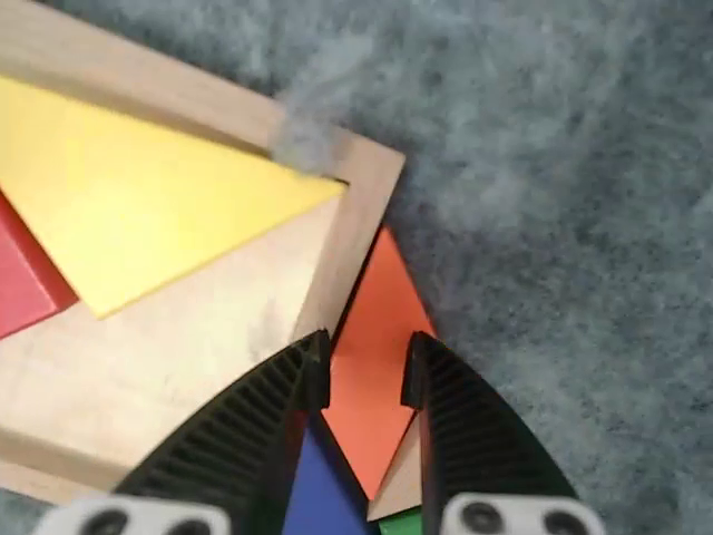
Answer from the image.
What depth would a depth sensor at the camera report for the surface at (118, 125)?
Its depth is about 11.1 centimeters.
Report the depth value at the surface at (156, 365).
The depth is 13.5 centimeters.
Checking: how far is the surface at (71, 128) from my camera right now?
The depth is 11.1 centimeters.
I'd like the distance from the camera to the surface at (418, 358).
It's roughly 11.3 centimeters from the lens.
